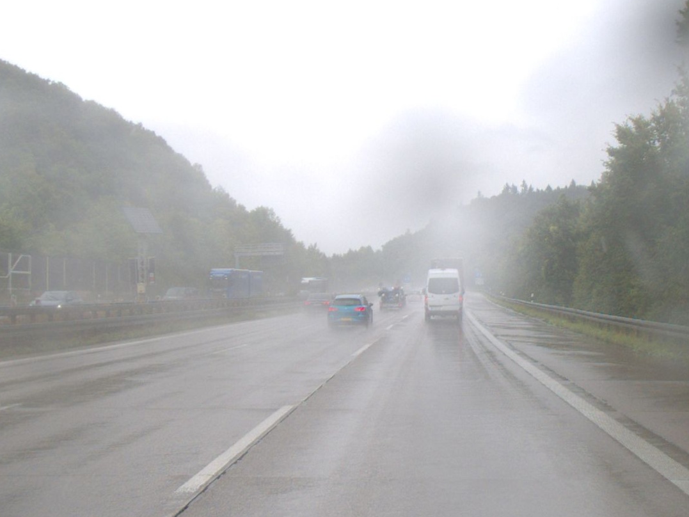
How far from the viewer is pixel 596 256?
63.2 m

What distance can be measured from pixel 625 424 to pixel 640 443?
58.9 inches

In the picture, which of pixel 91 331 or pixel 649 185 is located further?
pixel 649 185

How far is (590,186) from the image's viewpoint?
49761mm

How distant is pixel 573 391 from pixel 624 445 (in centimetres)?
578

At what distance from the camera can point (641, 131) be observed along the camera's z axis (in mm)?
47827

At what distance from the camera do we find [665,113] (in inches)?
1883

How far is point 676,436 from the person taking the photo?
1076 cm

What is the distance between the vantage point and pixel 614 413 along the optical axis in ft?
41.7

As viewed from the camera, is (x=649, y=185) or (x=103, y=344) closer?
(x=103, y=344)

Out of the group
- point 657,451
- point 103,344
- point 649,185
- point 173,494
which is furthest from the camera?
point 649,185

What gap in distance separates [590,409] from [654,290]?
32883 millimetres

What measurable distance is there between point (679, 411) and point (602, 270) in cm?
5291

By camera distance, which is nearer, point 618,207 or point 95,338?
point 95,338

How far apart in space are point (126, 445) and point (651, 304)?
38.0 metres

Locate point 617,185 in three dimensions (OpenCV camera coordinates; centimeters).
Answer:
(1226, -312, 4568)

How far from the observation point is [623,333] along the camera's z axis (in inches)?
1303

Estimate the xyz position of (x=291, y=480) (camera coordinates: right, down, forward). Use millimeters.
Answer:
(-421, 1679, 8210)

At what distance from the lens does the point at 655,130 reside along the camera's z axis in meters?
47.2

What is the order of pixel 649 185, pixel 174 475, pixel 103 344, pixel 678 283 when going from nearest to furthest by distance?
pixel 174 475 → pixel 103 344 → pixel 678 283 → pixel 649 185

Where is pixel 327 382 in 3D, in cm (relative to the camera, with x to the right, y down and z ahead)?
(-28, 193, 1686)

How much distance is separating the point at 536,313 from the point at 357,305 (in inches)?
759

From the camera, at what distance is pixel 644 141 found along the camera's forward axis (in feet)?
154
